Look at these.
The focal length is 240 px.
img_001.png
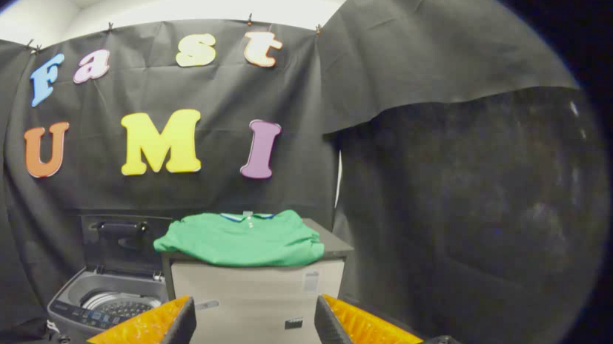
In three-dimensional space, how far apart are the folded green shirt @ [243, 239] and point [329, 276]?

around 21.1cm

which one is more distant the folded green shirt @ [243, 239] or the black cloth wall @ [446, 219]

the black cloth wall

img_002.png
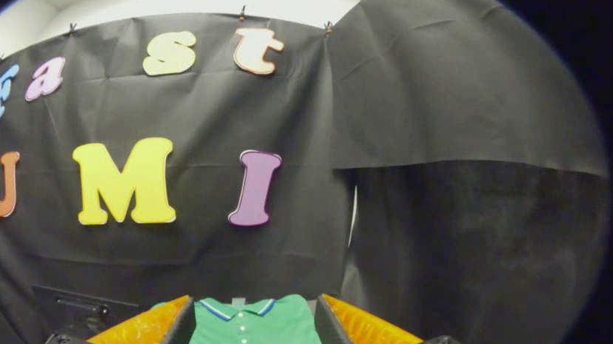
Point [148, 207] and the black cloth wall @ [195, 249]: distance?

around 21.7cm

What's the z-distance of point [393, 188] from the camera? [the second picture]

around 66.8cm

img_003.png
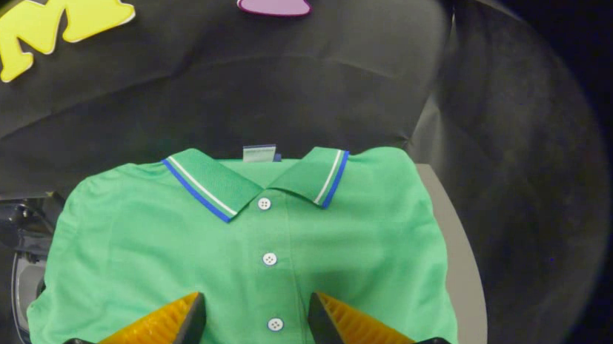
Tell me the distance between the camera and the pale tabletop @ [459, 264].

around 17.6cm

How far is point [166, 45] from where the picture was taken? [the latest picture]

around 33.1cm

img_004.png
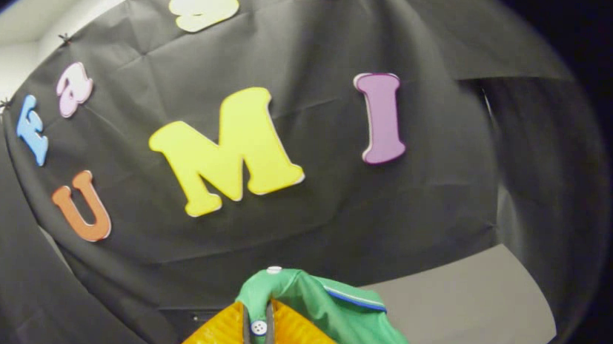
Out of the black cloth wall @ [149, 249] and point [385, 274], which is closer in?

the black cloth wall @ [149, 249]

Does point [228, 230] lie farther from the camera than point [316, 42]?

yes

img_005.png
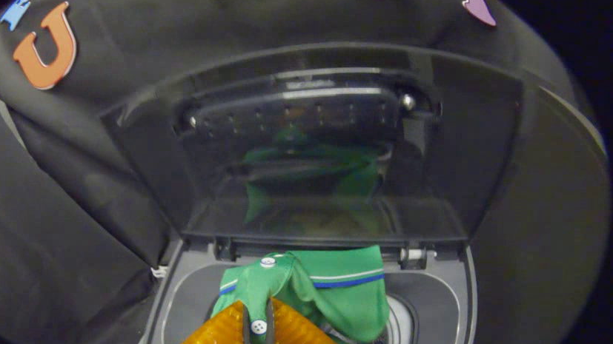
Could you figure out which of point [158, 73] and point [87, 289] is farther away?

point [87, 289]

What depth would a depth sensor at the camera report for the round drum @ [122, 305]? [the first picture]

around 44.3cm

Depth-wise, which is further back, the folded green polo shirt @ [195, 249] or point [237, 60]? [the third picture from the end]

point [237, 60]

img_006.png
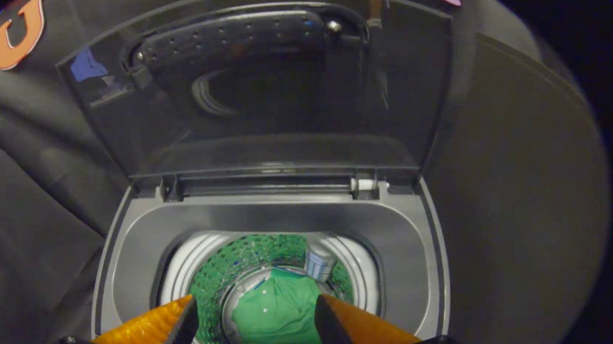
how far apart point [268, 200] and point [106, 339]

around 19.1cm

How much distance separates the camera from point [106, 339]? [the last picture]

around 5.0cm

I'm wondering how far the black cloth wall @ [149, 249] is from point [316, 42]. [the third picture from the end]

around 88.9cm

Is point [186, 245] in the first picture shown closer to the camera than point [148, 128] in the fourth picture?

yes

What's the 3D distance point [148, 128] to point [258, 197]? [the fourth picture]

around 38.0cm

